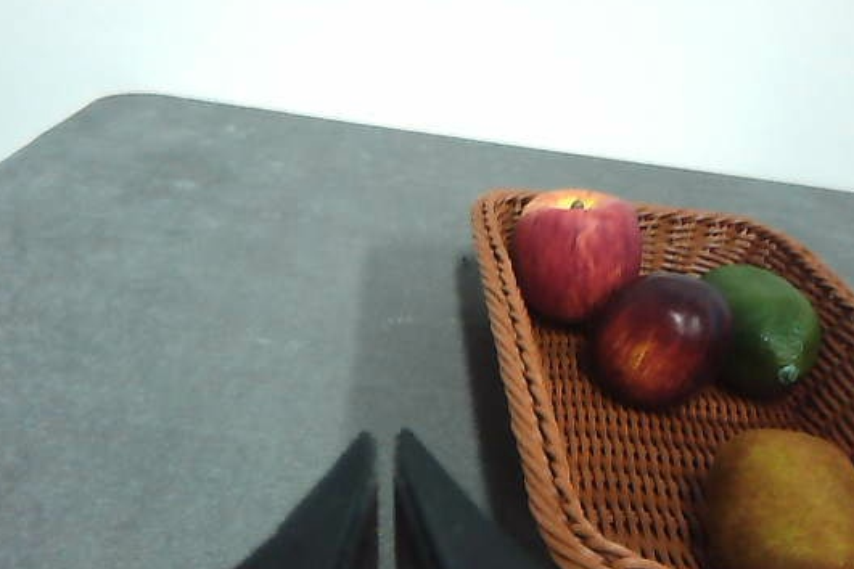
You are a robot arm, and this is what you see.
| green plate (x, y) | Not in frame |
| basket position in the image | (536, 421) |
